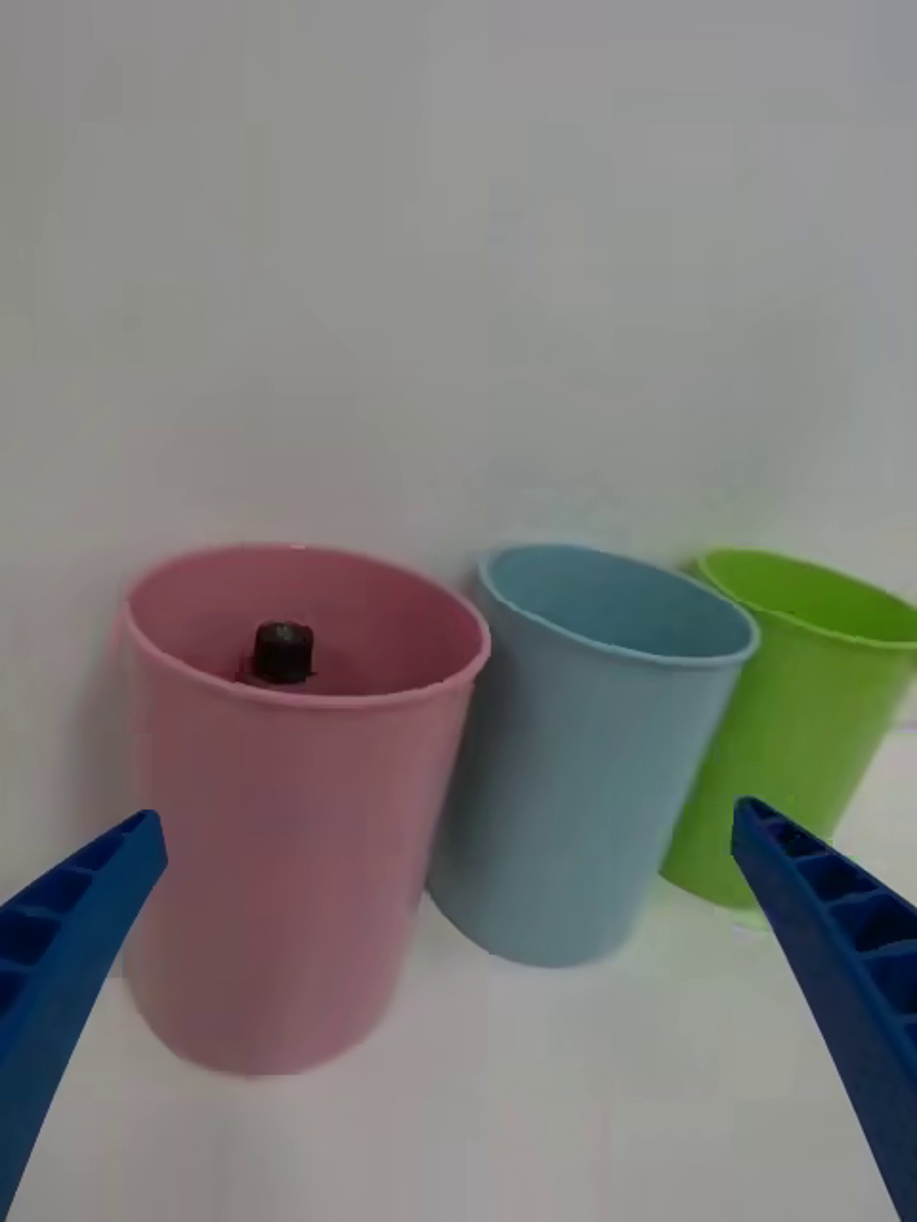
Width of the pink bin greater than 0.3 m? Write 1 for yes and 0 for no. 0
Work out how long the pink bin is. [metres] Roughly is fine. 0.27 m
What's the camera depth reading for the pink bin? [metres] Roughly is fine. 0.30 m
